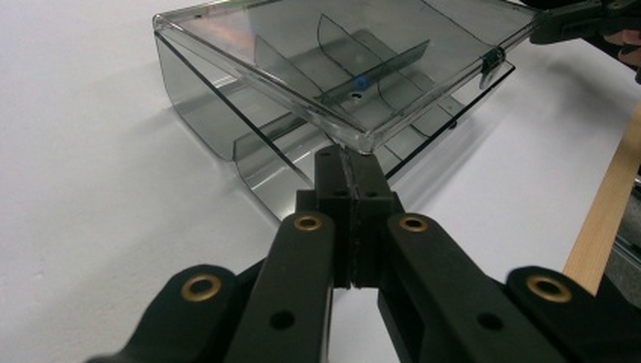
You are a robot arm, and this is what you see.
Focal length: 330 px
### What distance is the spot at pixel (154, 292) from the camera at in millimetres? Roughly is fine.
About 131 millimetres

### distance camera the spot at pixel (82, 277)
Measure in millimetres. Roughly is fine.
About 128 millimetres

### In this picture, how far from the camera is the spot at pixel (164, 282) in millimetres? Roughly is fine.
About 134 millimetres

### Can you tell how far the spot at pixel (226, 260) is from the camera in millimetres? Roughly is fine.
About 145 millimetres

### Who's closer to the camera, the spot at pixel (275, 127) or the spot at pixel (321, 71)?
The spot at pixel (275, 127)

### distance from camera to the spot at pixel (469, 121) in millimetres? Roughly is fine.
About 252 millimetres

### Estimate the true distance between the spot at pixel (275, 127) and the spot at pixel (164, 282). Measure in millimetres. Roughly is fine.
About 89 millimetres

